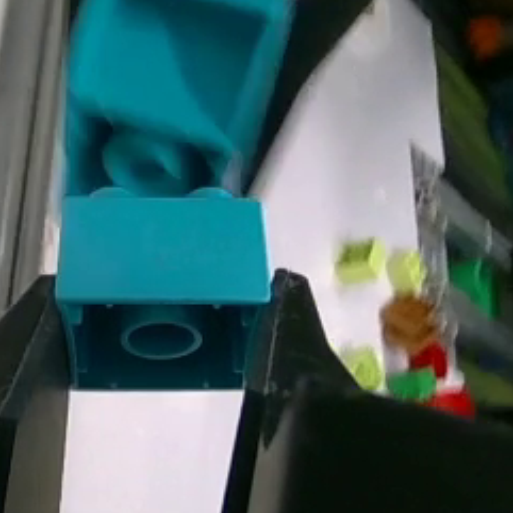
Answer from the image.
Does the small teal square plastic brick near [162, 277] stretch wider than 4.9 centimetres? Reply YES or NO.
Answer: NO
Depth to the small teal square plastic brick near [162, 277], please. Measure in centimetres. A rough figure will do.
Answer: 13 centimetres
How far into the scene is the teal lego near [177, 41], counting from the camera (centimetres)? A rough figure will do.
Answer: 15 centimetres
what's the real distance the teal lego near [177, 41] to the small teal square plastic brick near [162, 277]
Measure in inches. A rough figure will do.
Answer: 2 inches
